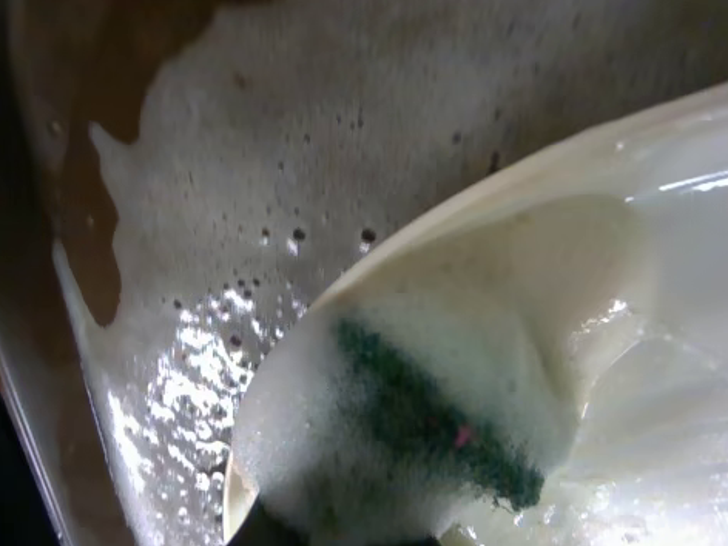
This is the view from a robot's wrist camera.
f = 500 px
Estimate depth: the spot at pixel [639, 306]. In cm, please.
7.5 cm
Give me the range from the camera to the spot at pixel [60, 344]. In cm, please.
12.2 cm
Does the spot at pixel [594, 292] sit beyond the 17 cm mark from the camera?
No
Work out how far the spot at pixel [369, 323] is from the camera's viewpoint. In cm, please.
7.6 cm
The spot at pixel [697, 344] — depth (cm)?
7.4 cm
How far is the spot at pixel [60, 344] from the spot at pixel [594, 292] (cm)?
12.1 cm
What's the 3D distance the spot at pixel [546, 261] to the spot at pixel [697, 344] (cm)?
2.4 cm
